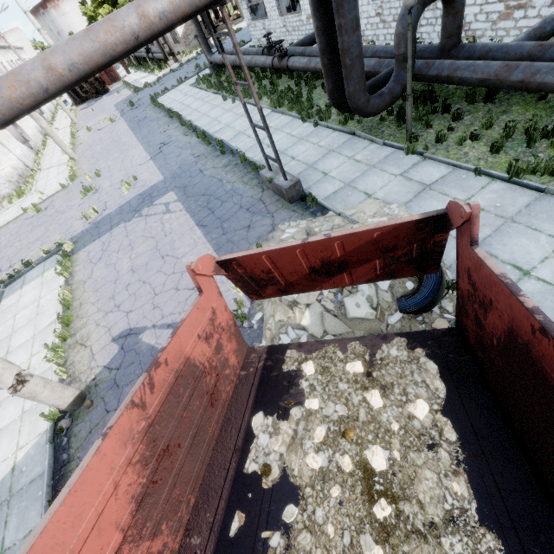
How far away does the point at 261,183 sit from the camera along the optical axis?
1017 cm

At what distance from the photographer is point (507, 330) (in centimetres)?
218

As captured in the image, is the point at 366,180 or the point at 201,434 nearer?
the point at 201,434

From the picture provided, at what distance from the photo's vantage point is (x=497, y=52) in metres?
7.79

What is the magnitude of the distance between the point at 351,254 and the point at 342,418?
1.97 meters

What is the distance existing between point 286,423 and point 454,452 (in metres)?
1.61

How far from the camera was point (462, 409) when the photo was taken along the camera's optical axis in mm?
2729

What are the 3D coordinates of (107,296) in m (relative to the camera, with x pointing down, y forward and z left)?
(0.65, 9.22, 5.63)

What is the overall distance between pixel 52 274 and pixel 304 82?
1548 cm

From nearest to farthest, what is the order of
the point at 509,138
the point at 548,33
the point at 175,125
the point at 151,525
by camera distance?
the point at 151,525 < the point at 509,138 < the point at 548,33 < the point at 175,125

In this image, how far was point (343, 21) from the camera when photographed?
6.75 m

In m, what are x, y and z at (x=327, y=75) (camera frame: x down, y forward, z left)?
(-6.05, 8.32, -1.52)

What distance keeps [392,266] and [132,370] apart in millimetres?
6529

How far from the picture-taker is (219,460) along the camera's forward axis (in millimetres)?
3037

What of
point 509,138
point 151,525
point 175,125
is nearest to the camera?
point 151,525

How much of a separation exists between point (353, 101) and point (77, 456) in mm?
11348

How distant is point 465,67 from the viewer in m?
7.77

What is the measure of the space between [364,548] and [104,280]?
10.5 meters

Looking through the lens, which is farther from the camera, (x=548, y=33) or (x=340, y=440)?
(x=548, y=33)

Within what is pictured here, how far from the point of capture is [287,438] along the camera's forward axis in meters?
2.98

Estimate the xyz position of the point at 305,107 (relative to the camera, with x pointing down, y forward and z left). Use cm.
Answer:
(-705, 1154, -121)

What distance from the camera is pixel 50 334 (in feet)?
29.6
